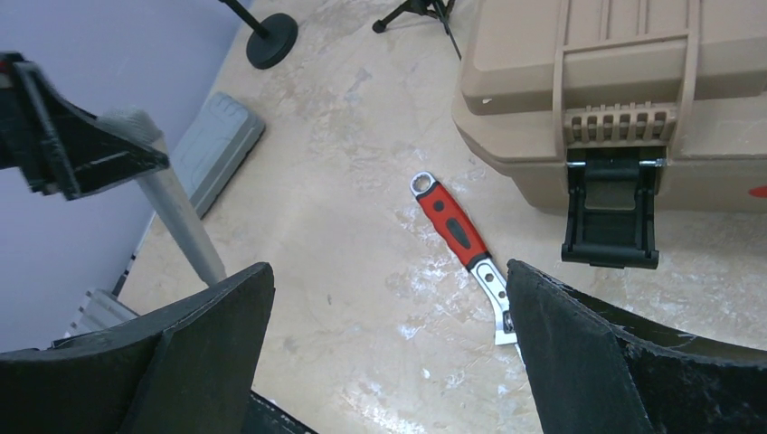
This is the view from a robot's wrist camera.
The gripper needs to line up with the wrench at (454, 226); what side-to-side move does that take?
It's 7.0 centimeters to the right.

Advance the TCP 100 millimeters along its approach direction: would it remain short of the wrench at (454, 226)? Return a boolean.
true

